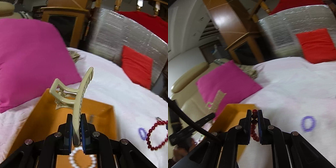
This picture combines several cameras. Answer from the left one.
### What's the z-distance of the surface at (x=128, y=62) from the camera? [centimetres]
83.9

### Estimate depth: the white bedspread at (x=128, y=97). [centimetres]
45.6

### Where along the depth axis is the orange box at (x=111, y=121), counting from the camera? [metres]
0.225

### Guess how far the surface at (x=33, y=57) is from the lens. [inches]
9.6

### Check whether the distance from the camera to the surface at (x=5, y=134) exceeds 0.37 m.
nope

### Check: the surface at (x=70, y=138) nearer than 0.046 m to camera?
nope

